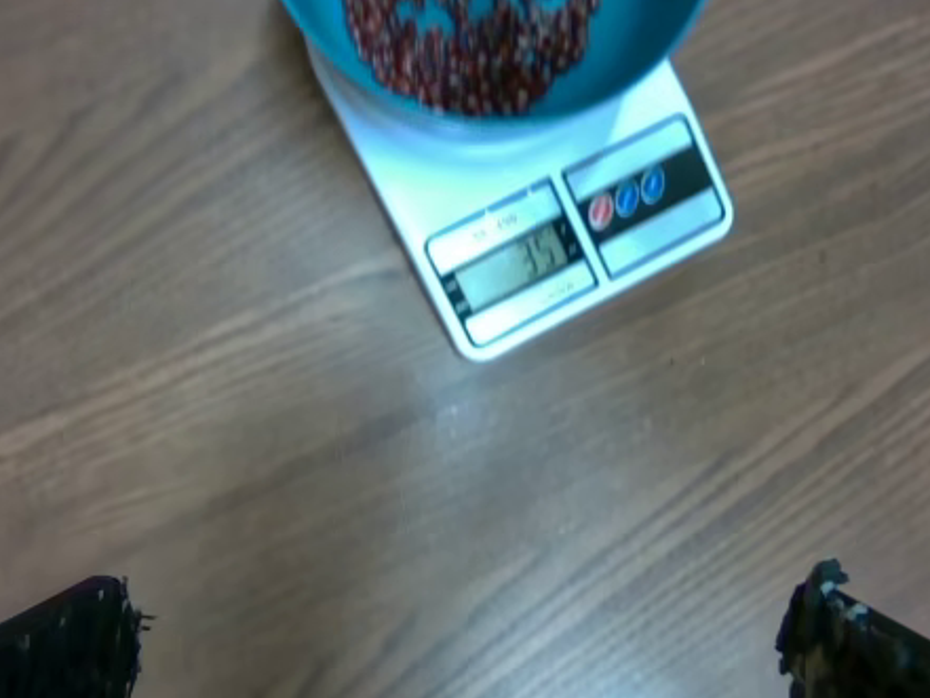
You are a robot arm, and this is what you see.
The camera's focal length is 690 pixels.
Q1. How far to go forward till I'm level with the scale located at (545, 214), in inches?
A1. 9.8 in from the fingertips.

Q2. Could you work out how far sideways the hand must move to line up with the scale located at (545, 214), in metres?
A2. 0.035 m right, approximately.

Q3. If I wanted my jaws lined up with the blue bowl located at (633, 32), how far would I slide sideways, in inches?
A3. 2.7 in right, roughly.

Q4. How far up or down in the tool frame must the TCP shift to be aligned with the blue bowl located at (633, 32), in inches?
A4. Go 3.0 in up.

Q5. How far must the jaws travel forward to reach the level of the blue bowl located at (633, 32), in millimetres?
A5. Still 249 mm.

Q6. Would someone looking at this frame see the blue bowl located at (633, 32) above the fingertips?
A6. Yes.

